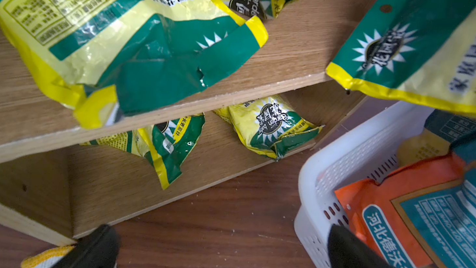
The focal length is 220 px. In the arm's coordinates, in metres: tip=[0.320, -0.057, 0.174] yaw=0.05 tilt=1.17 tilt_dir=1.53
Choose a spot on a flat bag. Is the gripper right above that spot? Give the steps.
Flat bag: pixel (96, 28)
Spot straight below the gripper: (185, 265)
Error right in the picture ≈ -0.064 m
Error up in the picture ≈ 0.064 m
Picture right, in the arm's axes = (cos(yaw), sin(yaw)) = (cos(0.05), sin(0.05)) = (0.999, 0.050)
Picture up, in the arm's axes = (-sin(yaw), cos(yaw)) = (-0.050, 0.999)
Move = error right · picture right + error up · picture up = -0.064 · (0.999, 0.050) + 0.064 · (-0.050, 0.999) = (-0.067, 0.061) m
New position = tip + move = (0.320, -0.057) + (-0.067, 0.061) = (0.253, 0.004) m
Distance to move = √((-0.067)² + 0.061²) = 0.091 m
Lined up (within 0.02 m)? 0.091 ≥ 0.02, so no
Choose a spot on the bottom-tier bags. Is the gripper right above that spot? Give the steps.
Bottom-tier bags: pixel (271, 129)
Spot straight below the gripper: (185, 265)
Error right in the picture ≈ 0.088 m
Error up in the picture ≈ 0.123 m
Picture right, in the arm's axes = (cos(yaw), sin(yaw)) = (cos(0.05), sin(0.05)) = (0.999, 0.050)
Picture up, in the arm's axes = (-sin(yaw), cos(yaw)) = (-0.050, 0.999)
Move = error right · picture right + error up · picture up = 0.088 · (0.999, 0.050) + 0.123 · (-0.050, 0.999) = (0.082, 0.127) m
New position = tip + move = (0.320, -0.057) + (0.082, 0.127) = (0.402, 0.070) m
Distance to move = √(0.082² + 0.127²) = 0.151 m
Lined up (within 0.02 m)? 0.151 ≥ 0.02, so no
